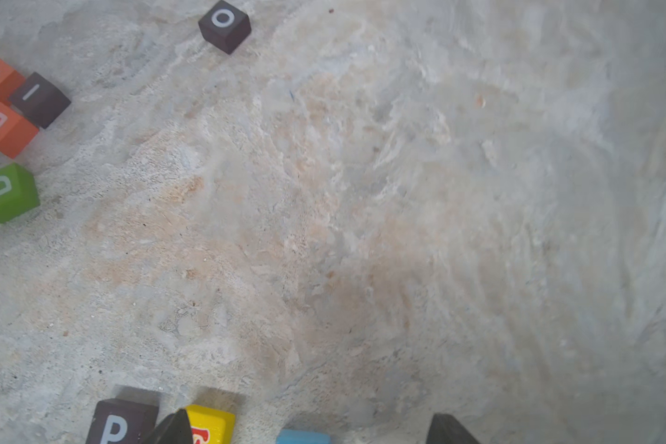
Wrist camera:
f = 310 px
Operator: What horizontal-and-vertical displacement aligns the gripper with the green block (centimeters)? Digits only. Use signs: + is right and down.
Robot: (-21.9, -2.4)
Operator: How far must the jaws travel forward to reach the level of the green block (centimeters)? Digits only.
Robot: 15.5
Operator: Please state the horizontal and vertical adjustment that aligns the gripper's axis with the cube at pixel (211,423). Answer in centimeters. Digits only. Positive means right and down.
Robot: (-5.4, 6.7)
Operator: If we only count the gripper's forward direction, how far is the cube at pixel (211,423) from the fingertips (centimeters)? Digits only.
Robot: 5.0
